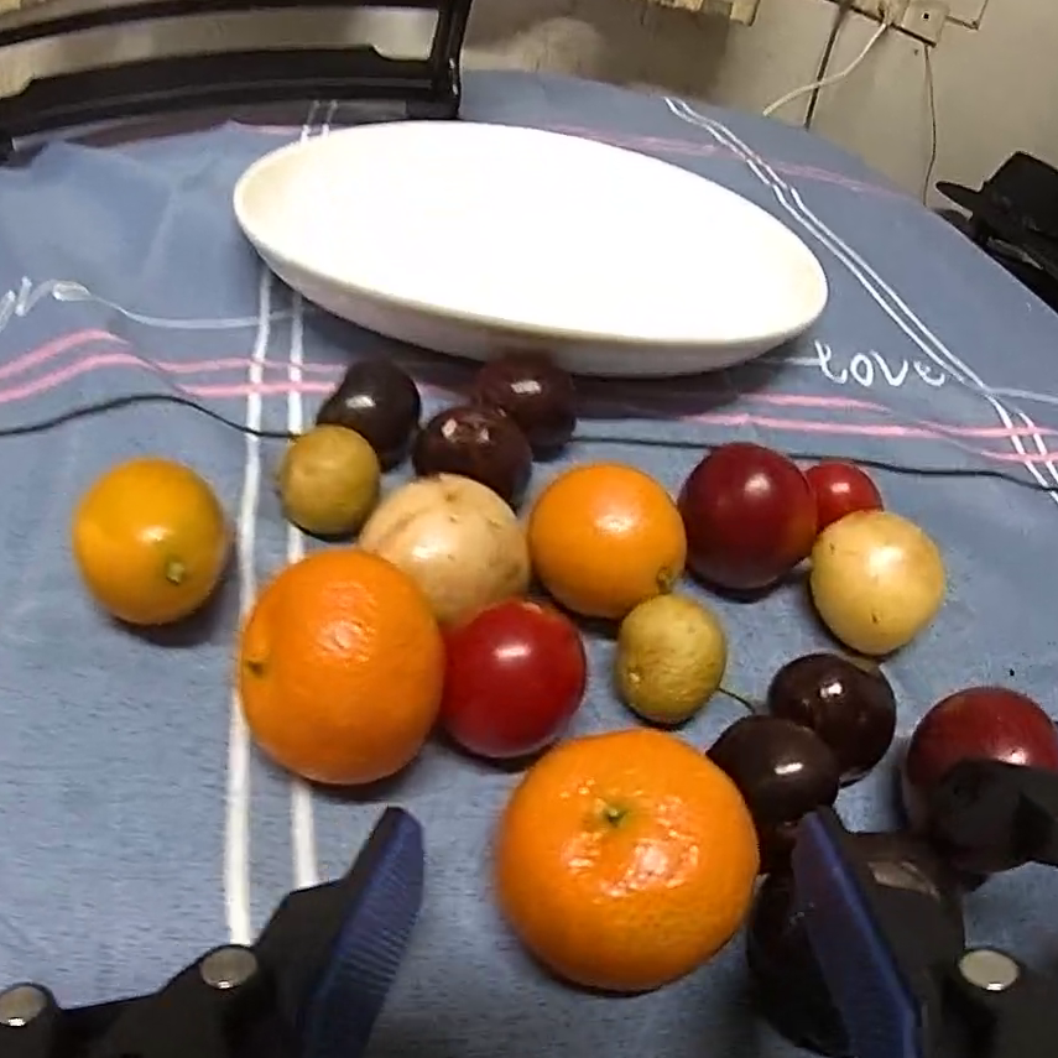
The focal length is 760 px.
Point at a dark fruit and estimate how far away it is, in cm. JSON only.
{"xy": [788, 965], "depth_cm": 12.5}
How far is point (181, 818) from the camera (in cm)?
12.8
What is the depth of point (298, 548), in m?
0.179
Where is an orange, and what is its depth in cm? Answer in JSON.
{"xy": [626, 859], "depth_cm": 11.3}
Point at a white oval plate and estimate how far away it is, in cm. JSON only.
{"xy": [532, 235], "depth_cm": 32.1}
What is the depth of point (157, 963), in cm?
10.9
